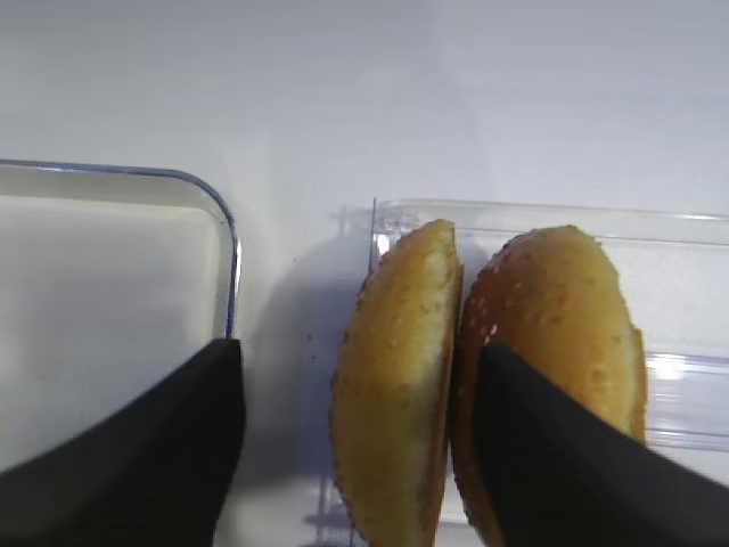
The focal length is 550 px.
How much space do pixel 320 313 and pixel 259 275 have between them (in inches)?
1.18

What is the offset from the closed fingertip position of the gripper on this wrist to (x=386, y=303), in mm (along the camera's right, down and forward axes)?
(5, -14, 11)

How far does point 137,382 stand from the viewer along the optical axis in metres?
0.228

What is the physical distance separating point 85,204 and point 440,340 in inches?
6.95

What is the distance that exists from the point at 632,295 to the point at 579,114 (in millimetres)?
74

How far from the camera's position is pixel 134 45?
0.237m

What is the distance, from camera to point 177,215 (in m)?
0.231

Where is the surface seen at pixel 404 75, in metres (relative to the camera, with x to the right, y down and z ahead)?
(0.015, -0.074, 0.228)

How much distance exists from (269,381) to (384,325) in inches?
4.35

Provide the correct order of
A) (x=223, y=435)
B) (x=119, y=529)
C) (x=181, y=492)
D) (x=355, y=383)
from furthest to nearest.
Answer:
1. (x=355, y=383)
2. (x=223, y=435)
3. (x=181, y=492)
4. (x=119, y=529)

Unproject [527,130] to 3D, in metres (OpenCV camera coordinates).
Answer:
(0.064, -0.050, 0.222)

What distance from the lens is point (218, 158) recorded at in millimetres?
232

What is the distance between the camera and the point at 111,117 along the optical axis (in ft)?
0.776

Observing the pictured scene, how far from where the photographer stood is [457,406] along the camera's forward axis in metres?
0.143

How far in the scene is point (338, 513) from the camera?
8.69 inches

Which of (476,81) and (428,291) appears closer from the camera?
(428,291)

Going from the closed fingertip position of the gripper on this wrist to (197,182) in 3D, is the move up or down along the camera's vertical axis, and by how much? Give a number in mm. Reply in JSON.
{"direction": "up", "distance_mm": 53}

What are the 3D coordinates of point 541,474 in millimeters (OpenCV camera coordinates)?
(26, 33, 84)

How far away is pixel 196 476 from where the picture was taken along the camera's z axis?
92 millimetres

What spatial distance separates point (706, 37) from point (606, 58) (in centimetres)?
3.9

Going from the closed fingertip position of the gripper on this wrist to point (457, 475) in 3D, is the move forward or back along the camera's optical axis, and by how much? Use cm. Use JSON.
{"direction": "forward", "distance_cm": 1.9}

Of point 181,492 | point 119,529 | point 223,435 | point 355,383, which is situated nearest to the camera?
point 119,529

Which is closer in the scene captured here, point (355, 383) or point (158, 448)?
point (158, 448)

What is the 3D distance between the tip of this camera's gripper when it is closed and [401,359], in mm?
9

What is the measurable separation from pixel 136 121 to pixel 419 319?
169mm

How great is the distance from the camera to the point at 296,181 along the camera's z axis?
22.9 centimetres

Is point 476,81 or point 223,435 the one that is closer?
point 223,435
